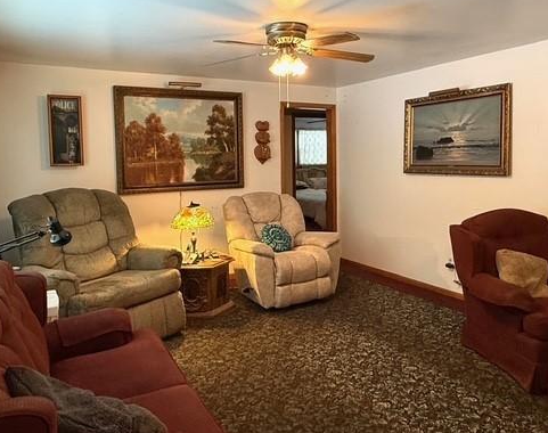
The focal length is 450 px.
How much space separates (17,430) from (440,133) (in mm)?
4307

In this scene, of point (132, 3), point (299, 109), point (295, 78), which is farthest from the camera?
point (299, 109)

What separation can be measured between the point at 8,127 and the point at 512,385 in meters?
4.38

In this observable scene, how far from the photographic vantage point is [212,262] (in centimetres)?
416

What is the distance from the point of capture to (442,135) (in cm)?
448

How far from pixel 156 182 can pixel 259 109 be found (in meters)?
1.49

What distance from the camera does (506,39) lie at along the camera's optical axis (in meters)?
3.53

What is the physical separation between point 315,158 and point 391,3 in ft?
21.2

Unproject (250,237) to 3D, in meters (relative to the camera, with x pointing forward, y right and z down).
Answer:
(4.57, -0.24, 0.21)

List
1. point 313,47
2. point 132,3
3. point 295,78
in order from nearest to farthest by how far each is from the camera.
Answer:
point 132,3 → point 313,47 → point 295,78

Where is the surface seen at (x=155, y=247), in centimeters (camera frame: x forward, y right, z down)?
(390, -103, 27)

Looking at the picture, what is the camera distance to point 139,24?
2.87 m

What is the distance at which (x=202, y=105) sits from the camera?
4.85 metres

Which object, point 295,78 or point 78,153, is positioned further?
point 295,78

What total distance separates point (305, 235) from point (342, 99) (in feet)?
6.69

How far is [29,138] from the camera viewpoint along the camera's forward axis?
4039 mm

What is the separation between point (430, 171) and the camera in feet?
15.2

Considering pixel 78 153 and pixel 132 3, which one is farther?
pixel 78 153

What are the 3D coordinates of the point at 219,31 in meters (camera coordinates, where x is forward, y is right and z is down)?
(3.04, -0.37, -1.26)

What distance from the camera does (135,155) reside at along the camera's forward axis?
4.52 m

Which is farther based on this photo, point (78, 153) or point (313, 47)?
point (78, 153)

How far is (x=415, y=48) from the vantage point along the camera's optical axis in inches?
146

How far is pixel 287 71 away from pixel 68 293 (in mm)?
2104
